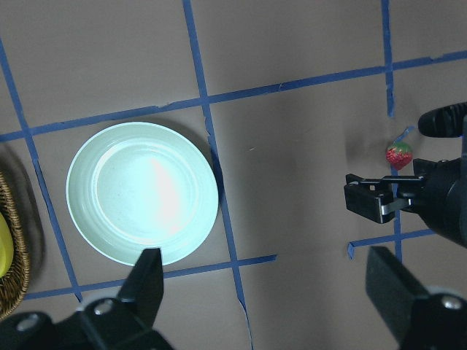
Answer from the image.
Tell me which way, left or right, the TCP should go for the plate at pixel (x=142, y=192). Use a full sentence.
For alignment with the plate at pixel (x=142, y=192), the direction of travel is left.
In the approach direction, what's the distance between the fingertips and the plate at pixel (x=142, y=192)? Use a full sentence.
For the fingertips to be even with the plate at pixel (x=142, y=192), the arm must advance 297 millimetres.
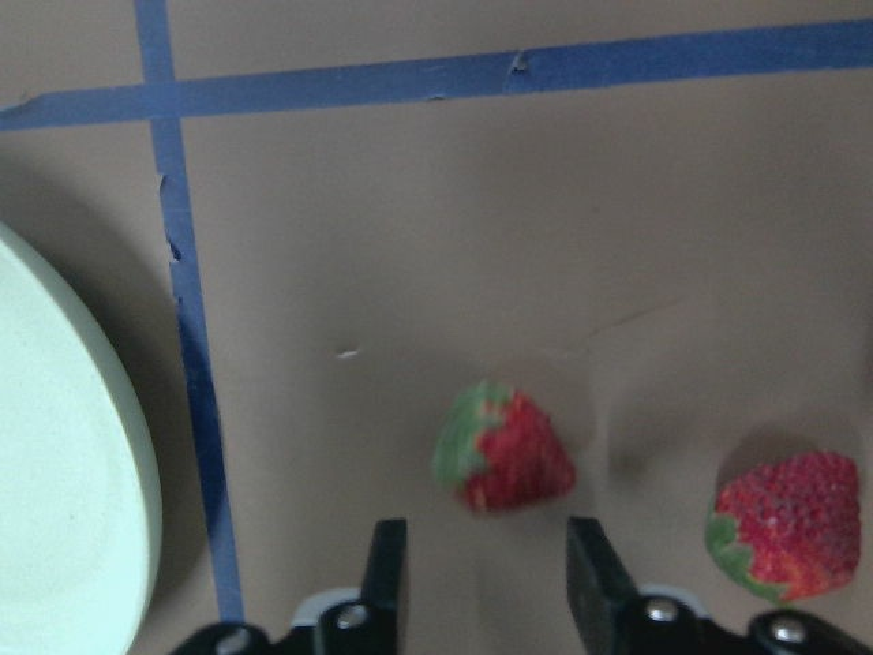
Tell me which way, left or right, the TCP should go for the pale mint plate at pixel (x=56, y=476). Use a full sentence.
For alignment with the pale mint plate at pixel (x=56, y=476), the direction of travel is left.
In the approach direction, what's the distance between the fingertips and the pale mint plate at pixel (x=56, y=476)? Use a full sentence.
For the fingertips to be even with the pale mint plate at pixel (x=56, y=476), the arm must advance 47 millimetres.
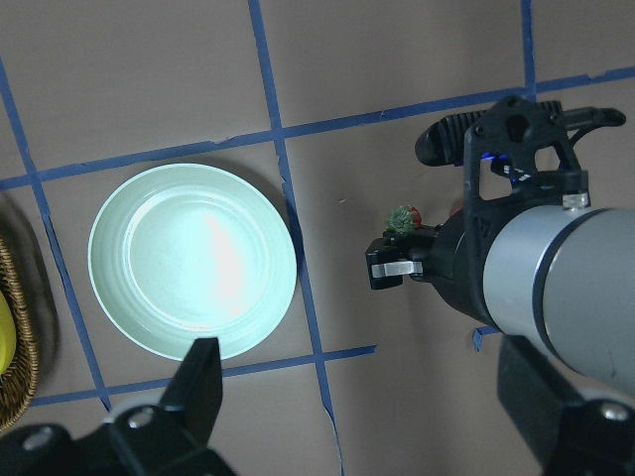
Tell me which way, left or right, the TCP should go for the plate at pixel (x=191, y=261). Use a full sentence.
For alignment with the plate at pixel (x=191, y=261), the direction of travel is left.
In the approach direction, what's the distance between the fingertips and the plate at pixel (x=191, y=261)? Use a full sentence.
For the fingertips to be even with the plate at pixel (x=191, y=261), the arm must advance 293 millimetres.
